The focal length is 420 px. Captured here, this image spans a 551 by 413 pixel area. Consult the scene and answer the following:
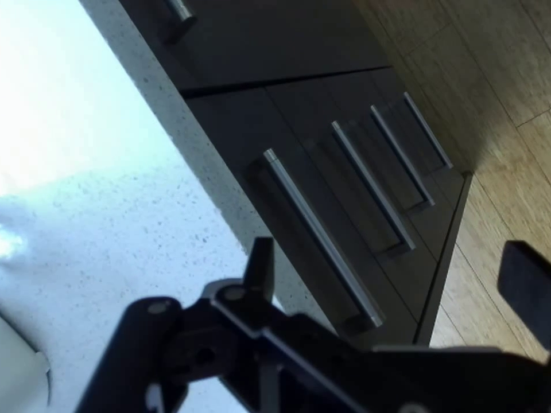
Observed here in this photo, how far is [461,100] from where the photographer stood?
3.347 feet

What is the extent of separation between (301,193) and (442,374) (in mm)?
260

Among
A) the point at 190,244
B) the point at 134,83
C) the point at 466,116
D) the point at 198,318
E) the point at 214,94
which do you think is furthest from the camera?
the point at 466,116

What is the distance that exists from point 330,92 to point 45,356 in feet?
1.504

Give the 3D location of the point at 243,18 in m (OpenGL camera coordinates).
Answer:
(-0.036, 0.211, -0.477)

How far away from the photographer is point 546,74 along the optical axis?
0.921 m

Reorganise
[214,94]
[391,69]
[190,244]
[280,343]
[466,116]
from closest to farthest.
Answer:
1. [280,343]
2. [190,244]
3. [214,94]
4. [391,69]
5. [466,116]

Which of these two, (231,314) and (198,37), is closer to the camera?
(231,314)

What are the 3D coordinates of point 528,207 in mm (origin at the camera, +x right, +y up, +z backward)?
(640, -2, -1021)

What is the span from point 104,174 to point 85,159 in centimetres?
1.9

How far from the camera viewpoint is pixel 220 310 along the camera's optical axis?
11.0 cm

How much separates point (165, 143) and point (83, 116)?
7.3 centimetres

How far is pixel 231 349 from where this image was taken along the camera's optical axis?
116 millimetres

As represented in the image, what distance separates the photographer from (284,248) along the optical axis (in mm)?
331

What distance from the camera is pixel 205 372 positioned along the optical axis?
0.118 m

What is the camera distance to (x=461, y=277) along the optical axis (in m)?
1.161

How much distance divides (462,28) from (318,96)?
65.2 centimetres

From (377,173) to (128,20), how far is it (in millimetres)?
373

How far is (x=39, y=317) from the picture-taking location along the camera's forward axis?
0.438 m

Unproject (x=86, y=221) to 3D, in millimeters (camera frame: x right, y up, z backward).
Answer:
(-152, -12, -353)

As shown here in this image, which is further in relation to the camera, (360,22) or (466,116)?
(466,116)

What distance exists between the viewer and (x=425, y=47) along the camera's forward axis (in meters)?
1.023

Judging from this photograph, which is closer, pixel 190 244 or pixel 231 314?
pixel 231 314
